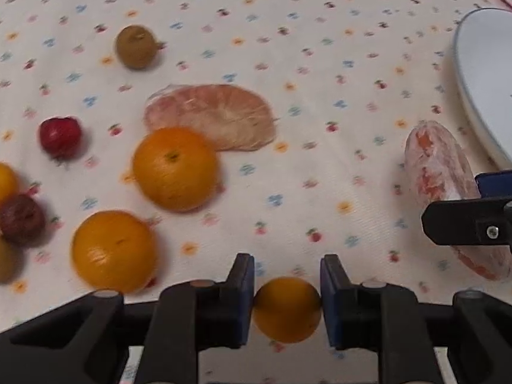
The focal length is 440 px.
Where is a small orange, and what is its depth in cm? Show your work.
Pixel: (175, 164)
Opposite edges: (140, 144), (213, 192)
Apparent size = √((213 − 140)² + (192 − 144)²) = 87 px
Real size ≈ 4.2 cm
Depth = focal length × real size / apparent size = 440 × 4.2 / 87 = 21.2 cm
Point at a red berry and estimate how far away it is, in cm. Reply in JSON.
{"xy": [59, 135], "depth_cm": 20.4}
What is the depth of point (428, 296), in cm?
22.8
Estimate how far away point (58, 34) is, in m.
0.259
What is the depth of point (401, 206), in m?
0.254
